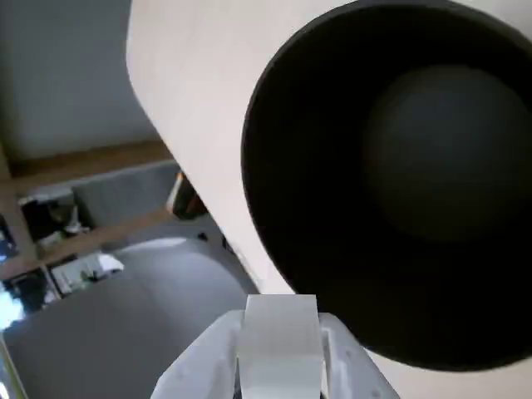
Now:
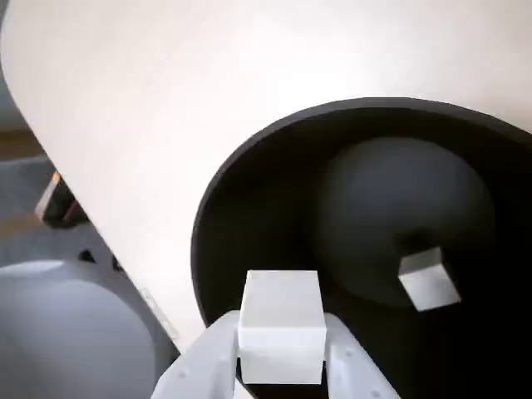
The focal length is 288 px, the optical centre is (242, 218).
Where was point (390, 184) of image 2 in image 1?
[434, 119]
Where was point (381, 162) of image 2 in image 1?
[423, 97]
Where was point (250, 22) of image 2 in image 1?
out of view
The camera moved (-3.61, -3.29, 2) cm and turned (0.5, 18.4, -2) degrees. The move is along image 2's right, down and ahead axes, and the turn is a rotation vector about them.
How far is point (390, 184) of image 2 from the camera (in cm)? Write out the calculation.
Match in image 1: (434, 119)
Lens distortion: small
With the camera's turn undone = (434, 119) rotated by (-0.5, -18.4, 2) degrees = (323, 140)
Disparity in x = 323 - 390 = -67 px
Pixels from centre = 323 - 242 = 81 px
Depth = (focal length * move right - pixels from centre * move ahead) / disparity = (288 * (-3.61) - 81 * 2) / (-67) = (-1039.68 - 162) / (-67) = -1201.68 / (-67) = 17.9 cm
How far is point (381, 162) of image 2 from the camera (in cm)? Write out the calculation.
Match in image 1: (423, 97)
Lens distortion: small
With the camera's turn undone = (423, 97) rotated by (-0.5, -18.4, 2) degrees = (315, 119)
Disparity in x = 315 - 381 = -66 px
Pixels from centre = 315 - 242 = 73 px
Depth = (focal length * move right - pixels from centre * move ahead) / disparity = (288 * (-3.61) - 73 * 2) / (-66) = (-1039.68 - 146) / (-66) = -1185.68 / (-66) = 18.0 cm
